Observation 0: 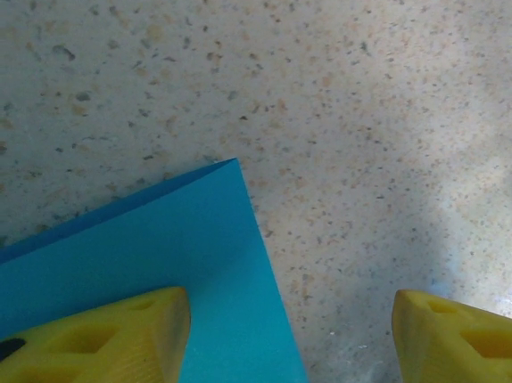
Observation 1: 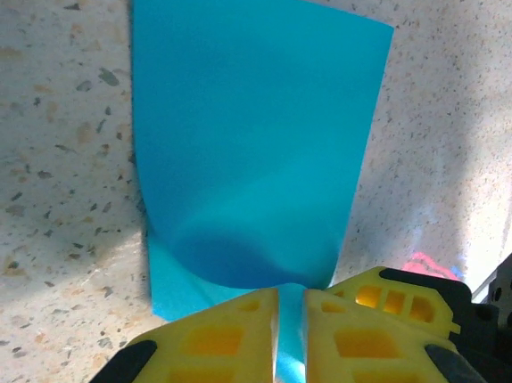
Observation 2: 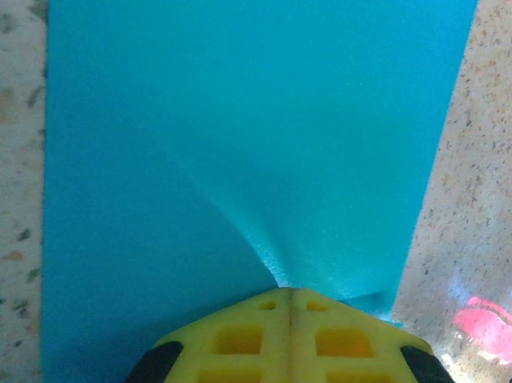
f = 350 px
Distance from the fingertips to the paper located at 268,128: 5 cm.
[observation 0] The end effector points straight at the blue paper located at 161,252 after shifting 4 cm left and 1 cm up.
